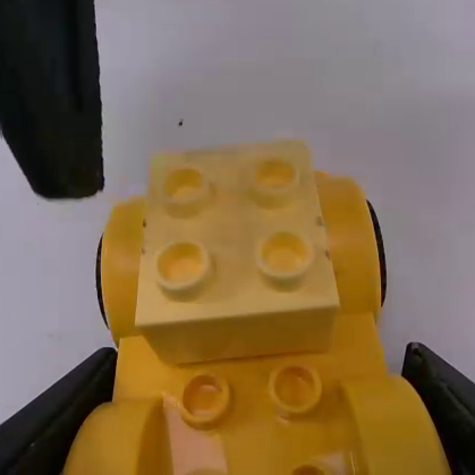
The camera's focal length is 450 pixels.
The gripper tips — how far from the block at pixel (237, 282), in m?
roughly 0.031 metres

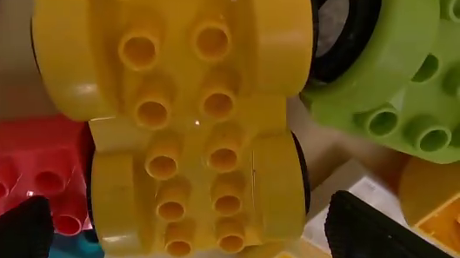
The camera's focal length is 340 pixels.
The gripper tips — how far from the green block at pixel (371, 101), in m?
roughly 0.055 metres

